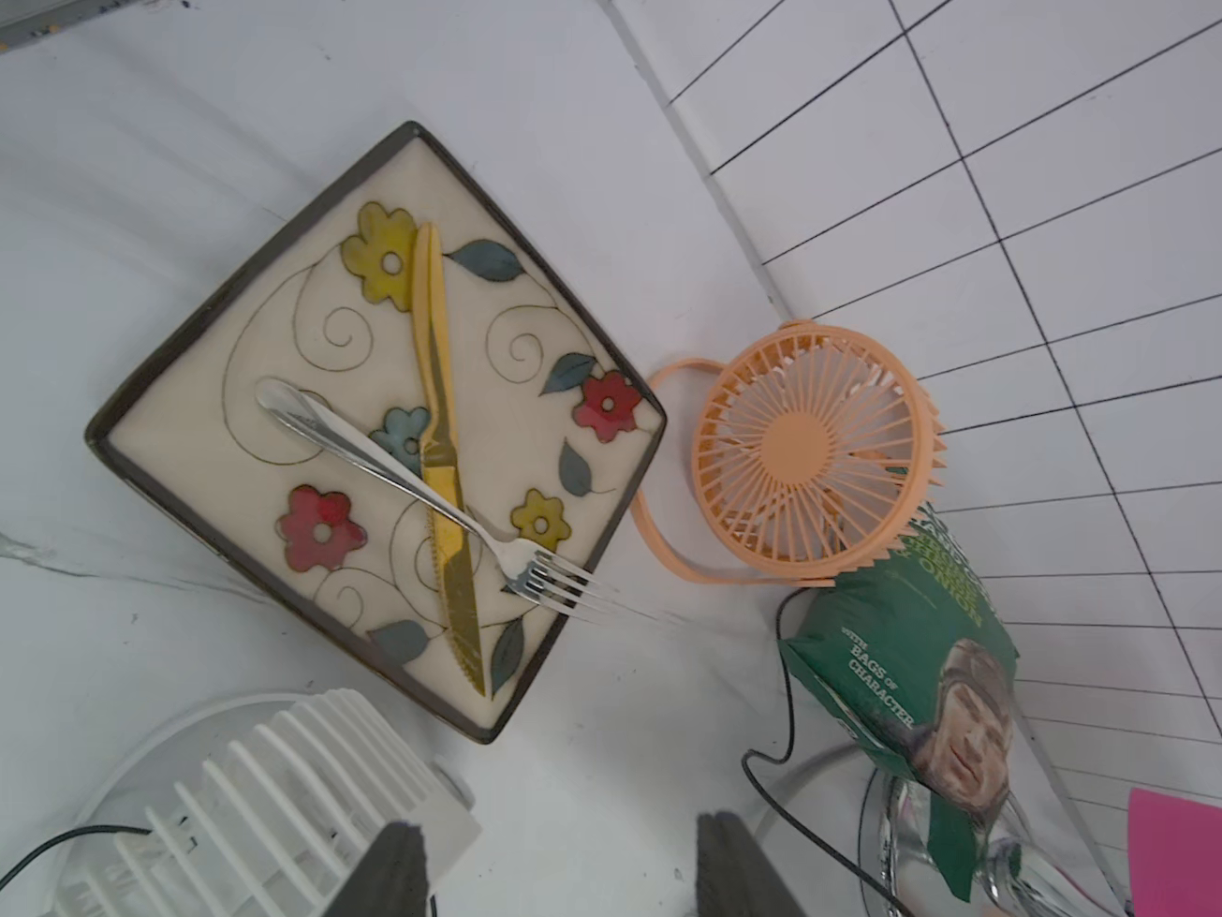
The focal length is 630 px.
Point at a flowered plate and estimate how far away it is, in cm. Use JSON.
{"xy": [559, 415], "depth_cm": 36.8}
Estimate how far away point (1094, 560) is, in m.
0.507
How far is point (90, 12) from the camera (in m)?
0.263
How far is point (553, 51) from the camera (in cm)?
41.0
